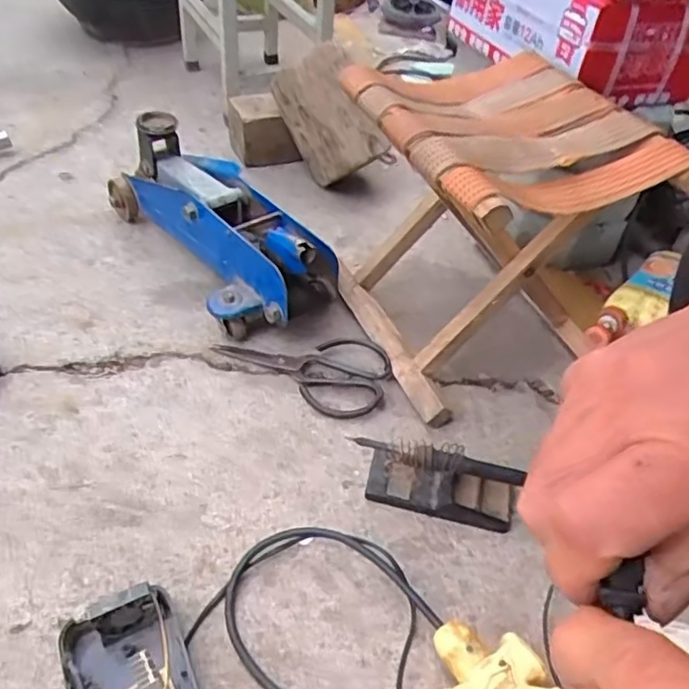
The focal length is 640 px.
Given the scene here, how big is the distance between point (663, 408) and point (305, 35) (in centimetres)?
127.1

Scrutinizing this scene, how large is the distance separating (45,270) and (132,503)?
400 millimetres

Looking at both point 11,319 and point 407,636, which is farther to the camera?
point 11,319

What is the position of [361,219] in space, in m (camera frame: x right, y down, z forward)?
(0.028, -0.205, 1.048)

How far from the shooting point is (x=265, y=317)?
77.4cm

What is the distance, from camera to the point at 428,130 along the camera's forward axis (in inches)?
24.79

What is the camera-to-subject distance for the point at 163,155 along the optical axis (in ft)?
2.96

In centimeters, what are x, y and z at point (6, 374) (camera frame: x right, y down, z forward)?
(-38.5, 3.4, 73.2)

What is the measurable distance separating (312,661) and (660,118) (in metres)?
0.83

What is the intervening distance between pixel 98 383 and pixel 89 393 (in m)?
0.02

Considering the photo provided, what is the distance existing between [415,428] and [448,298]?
0.860 ft

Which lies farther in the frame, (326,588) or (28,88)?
(28,88)

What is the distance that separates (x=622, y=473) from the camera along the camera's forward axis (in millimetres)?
172

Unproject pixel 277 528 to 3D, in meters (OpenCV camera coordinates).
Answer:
(-0.066, 0.179, 0.628)

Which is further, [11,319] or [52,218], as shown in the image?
[52,218]

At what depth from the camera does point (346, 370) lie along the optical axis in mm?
777

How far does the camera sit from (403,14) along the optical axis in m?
1.80

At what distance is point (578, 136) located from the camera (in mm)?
679

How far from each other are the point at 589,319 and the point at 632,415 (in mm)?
837

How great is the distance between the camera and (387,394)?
2.488 feet

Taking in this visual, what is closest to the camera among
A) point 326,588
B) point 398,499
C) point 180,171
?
point 326,588

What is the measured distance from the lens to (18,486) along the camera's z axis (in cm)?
64.1

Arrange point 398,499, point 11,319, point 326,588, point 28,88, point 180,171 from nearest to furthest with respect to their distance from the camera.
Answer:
point 326,588 < point 398,499 < point 11,319 < point 180,171 < point 28,88
